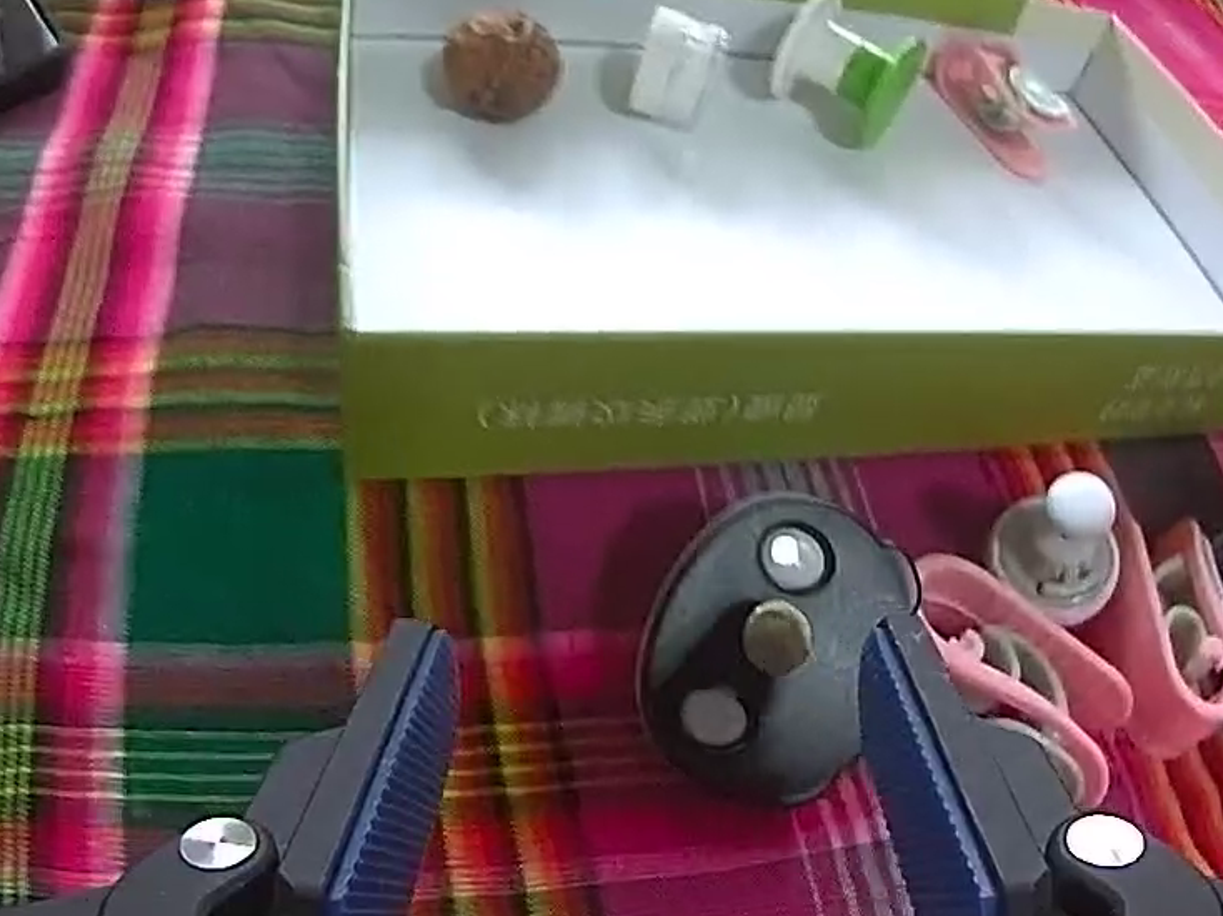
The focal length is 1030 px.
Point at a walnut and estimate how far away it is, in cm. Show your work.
Pixel: (502, 60)
Endpoints: (442, 46), (558, 85)
Apparent span = sqrt((558 - 442)**2 + (85 - 46)**2) = 122 px
True span ~ 2.9 cm
Depth = focal length * true span / apparent span = 1030 * 2.9 / 122 = 24.5 cm
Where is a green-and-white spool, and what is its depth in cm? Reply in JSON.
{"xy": [855, 67], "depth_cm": 25.6}
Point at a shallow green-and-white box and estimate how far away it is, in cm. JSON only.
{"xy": [823, 400], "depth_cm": 17.8}
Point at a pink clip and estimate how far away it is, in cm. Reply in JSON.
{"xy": [998, 105], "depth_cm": 28.3}
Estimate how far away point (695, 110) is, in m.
0.264
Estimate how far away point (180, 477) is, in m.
0.163
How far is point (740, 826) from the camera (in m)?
0.146
